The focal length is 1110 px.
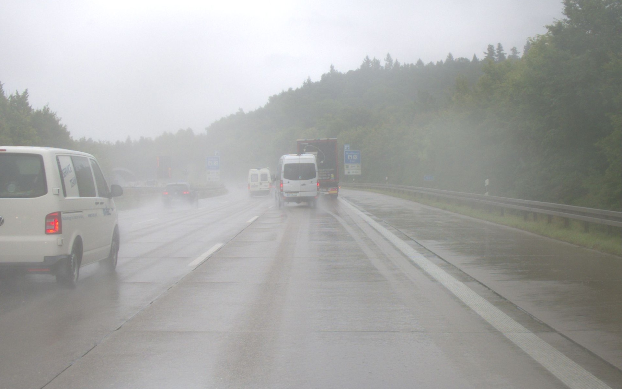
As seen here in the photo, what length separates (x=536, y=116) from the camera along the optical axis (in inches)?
2064

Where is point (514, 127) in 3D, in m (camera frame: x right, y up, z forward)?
(10.28, 3.11, 55.47)

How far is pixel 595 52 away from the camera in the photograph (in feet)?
143

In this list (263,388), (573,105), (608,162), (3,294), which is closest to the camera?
(263,388)

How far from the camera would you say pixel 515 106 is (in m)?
52.8

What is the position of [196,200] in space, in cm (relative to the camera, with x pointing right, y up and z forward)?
(-608, -51, 6022)

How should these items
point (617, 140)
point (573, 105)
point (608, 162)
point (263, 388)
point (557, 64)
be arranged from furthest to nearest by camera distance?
point (573, 105) > point (557, 64) > point (608, 162) > point (617, 140) > point (263, 388)

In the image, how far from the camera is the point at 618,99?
3905 cm

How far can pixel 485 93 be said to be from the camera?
67804 millimetres

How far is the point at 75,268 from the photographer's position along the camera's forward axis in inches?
557

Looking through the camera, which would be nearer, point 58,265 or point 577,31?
point 58,265

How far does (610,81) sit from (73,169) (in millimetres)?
30919

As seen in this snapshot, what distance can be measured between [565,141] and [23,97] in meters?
36.3

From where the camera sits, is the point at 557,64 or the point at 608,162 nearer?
the point at 608,162

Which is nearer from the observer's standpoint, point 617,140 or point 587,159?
point 617,140

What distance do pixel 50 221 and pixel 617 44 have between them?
30.4 meters

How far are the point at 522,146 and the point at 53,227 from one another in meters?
45.4

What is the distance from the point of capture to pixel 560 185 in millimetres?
48463

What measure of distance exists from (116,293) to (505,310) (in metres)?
4.53

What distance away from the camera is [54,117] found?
13.1 meters

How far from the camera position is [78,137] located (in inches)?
513

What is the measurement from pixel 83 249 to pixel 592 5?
33.9 meters

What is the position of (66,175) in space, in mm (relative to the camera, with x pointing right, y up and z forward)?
(-3088, 194, 14148)
